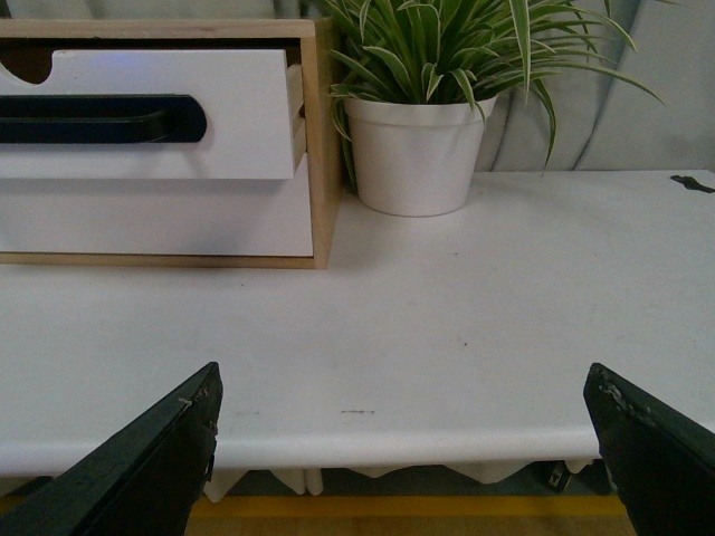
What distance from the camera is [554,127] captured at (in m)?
0.617

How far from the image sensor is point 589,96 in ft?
1.982

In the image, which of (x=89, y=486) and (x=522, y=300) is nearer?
(x=89, y=486)

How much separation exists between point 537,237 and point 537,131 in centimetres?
22.3

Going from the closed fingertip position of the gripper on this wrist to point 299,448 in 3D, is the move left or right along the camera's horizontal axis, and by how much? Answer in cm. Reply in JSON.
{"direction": "left", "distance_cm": 4.2}

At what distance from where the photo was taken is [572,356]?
1.072 feet

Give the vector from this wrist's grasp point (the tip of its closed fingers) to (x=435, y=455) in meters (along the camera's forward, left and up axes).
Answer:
(0.164, -0.038, -0.086)

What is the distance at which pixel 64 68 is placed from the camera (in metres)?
0.276

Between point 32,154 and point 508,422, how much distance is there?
36.4 cm

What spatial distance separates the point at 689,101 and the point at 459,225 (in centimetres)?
39.9

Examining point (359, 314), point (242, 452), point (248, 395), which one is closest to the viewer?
point (242, 452)

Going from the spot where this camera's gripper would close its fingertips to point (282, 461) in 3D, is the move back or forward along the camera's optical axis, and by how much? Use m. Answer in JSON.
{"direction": "forward", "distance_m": 0.164}

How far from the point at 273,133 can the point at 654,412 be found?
0.863 feet

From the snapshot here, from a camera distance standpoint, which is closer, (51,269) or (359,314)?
(359,314)

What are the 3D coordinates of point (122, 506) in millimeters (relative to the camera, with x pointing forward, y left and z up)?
(65, 35, -35)

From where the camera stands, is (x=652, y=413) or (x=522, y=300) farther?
(x=522, y=300)

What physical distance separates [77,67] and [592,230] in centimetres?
50.7

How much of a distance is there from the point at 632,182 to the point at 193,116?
0.612 metres

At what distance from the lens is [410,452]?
26.4 cm

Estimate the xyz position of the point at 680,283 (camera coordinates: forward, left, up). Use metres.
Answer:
(0.411, -0.301, -0.009)

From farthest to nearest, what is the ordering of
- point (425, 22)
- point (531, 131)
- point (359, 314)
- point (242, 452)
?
point (531, 131) > point (425, 22) > point (359, 314) > point (242, 452)

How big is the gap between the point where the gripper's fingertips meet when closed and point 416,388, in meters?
0.211

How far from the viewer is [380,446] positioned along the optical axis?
0.264 meters

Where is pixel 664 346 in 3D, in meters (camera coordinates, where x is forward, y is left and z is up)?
(0.336, -0.233, -0.056)

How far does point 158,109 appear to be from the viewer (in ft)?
0.919

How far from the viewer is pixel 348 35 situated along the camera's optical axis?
462 mm

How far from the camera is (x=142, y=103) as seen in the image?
278mm
